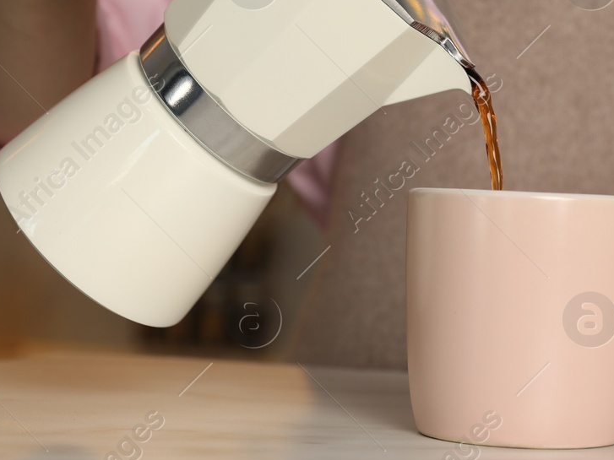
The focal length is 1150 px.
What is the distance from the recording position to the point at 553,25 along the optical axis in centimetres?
90

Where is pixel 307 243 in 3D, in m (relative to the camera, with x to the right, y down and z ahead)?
(0.00, 0.03, 2.38)

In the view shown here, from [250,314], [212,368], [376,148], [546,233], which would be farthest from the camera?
[250,314]

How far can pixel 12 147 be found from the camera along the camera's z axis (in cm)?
57

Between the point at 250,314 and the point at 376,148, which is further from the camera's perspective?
the point at 250,314

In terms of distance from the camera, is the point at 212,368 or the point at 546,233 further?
the point at 212,368

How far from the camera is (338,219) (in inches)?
37.2

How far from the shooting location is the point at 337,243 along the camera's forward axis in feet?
3.09

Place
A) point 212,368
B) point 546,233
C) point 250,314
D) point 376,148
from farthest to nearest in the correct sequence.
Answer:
point 250,314 → point 376,148 → point 212,368 → point 546,233

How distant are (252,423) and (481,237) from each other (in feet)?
0.47

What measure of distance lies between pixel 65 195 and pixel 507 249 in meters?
0.20

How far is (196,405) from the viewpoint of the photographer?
59 centimetres

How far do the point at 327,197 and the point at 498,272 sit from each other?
2.02ft

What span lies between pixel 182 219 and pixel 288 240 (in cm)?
185

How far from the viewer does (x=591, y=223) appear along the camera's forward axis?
48 centimetres

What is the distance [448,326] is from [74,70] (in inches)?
17.3

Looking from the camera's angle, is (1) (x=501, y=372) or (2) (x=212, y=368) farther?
(2) (x=212, y=368)

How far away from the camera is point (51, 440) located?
49 cm

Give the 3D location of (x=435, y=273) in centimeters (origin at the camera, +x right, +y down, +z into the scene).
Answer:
(6, 2, 51)

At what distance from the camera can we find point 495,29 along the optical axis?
3.01 feet

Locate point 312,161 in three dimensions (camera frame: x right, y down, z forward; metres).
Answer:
(0.01, -0.06, 1.06)

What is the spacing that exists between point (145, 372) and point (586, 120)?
0.40 metres

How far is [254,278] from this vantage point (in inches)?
93.1
